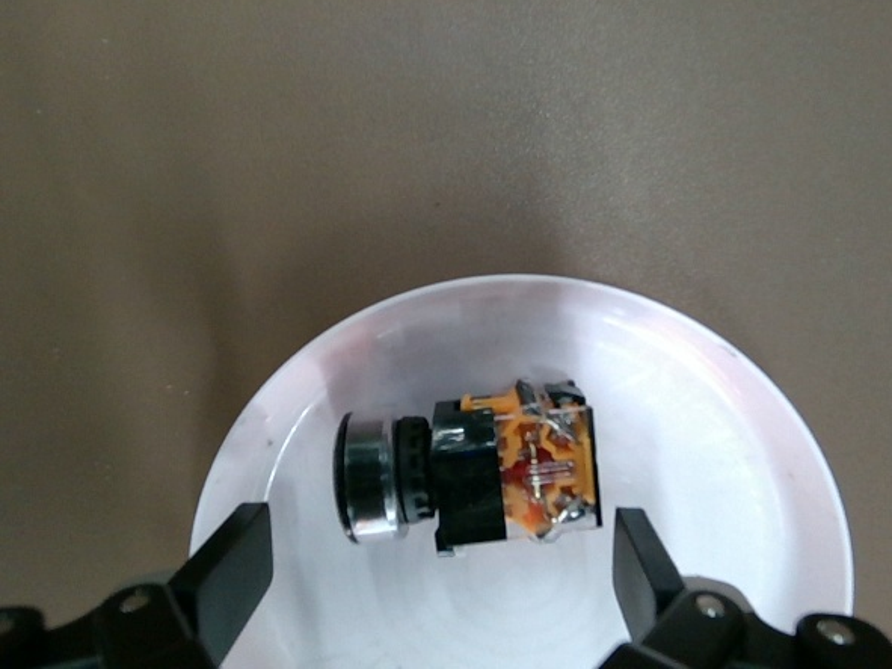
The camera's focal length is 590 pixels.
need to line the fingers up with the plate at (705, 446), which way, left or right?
For alignment with the plate at (705, 446), the direction of travel is right.

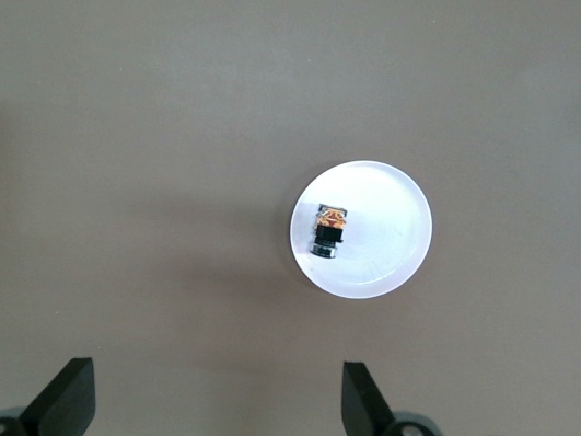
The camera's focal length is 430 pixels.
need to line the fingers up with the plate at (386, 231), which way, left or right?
For alignment with the plate at (386, 231), the direction of travel is right.

